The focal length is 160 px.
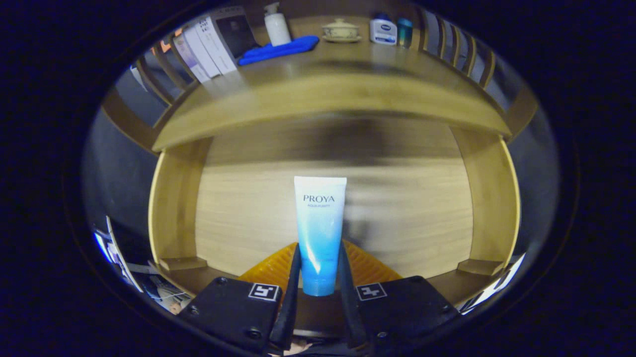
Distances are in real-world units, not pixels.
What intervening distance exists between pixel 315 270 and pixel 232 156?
0.23 metres

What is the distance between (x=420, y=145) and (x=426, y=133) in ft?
0.11

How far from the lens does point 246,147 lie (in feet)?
0.78

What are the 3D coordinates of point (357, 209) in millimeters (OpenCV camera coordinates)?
(41, 40, 187)

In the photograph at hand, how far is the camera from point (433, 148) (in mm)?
200

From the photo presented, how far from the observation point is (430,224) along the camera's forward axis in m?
0.17

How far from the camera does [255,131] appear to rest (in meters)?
0.24

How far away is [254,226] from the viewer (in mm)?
193

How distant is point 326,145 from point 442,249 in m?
0.24

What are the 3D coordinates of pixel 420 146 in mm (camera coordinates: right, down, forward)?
(148, -60, 204)

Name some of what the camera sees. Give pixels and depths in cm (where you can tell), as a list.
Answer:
- wooden countertop [328,94]
- leaning books [206,49]
- open drawer [422,218]: 17.1 cm
- tube [319,233]: 12.4 cm

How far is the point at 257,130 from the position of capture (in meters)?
0.24

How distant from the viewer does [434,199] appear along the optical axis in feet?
0.58

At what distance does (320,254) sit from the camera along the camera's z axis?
123 millimetres

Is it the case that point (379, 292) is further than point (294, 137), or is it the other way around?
point (294, 137)

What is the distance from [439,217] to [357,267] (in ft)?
0.49
